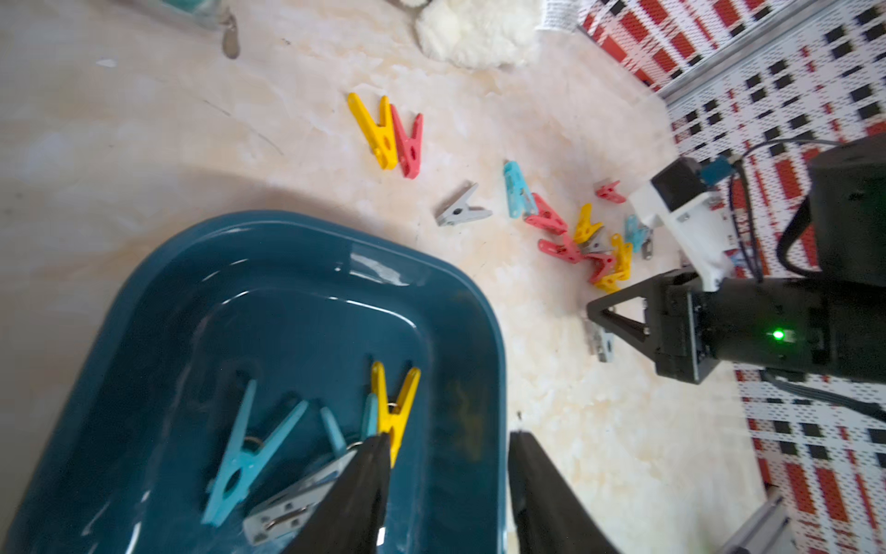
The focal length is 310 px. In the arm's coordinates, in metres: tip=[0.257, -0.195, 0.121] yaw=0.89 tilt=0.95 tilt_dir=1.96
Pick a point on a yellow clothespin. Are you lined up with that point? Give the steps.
Yellow clothespin: pixel (394, 411)
Spot straight below the gripper: (345, 419)
Gap right in the picture ≈ 0.027 m
Gap up in the picture ≈ 0.004 m
Picture right, in the arm's axes = (cos(yaw), sin(yaw)) = (cos(0.89), sin(0.89)) = (0.629, 0.777)
Picture up, in the arm's axes = (-sin(yaw), cos(yaw)) = (-0.777, 0.629)
Move = gap right × picture right + gap up × picture up = 0.027 × (0.629, 0.777) + 0.004 × (-0.777, 0.629) = (0.014, 0.023) m
Goal = tip + move = (0.257, -0.195) + (0.014, 0.023) = (0.271, -0.172) m
Length of the move = √(0.014² + 0.023²) = 0.027 m
Lined up (within 0.02 m)? 0.027 ≥ 0.02, so no
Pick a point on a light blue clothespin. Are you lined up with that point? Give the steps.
Light blue clothespin: pixel (236, 473)
Spot straight below the gripper: (345, 419)
Gap right in the picture ≈ -0.050 m
Gap up in the picture ≈ -0.019 m
Picture right, in the arm's axes = (cos(yaw), sin(yaw)) = (cos(0.89), sin(0.89)) = (0.629, 0.777)
Picture up, in the arm's axes = (-sin(yaw), cos(yaw)) = (-0.777, 0.629)
Move = gap right × picture right + gap up × picture up = -0.050 × (0.629, 0.777) + (-0.019) × (-0.777, 0.629) = (-0.017, -0.051) m
Goal = tip + move = (0.257, -0.195) + (-0.017, -0.051) = (0.240, -0.246) m
Length of the move = √((-0.017)² + (-0.051)²) = 0.054 m
Lined up (within 0.02 m)? 0.054 ≥ 0.02, so no
